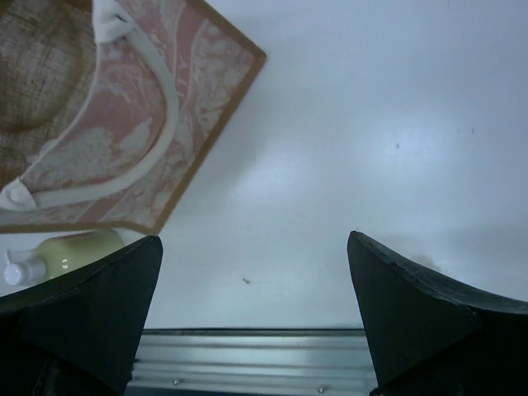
whats closer to the camera the surface at (485,308) or the pink panel located at (124,140)
=> the surface at (485,308)
The surface at (83,364) to the pink panel located at (124,140), how far? A rough figure will do.
=> 0.28 m
How far back from the lens is the surface at (34,240)? A rough figure will do.
=> 0.60 m
Tell me the distance between the camera and the surface at (350,152). A rough figure will do.
=> 0.45 m
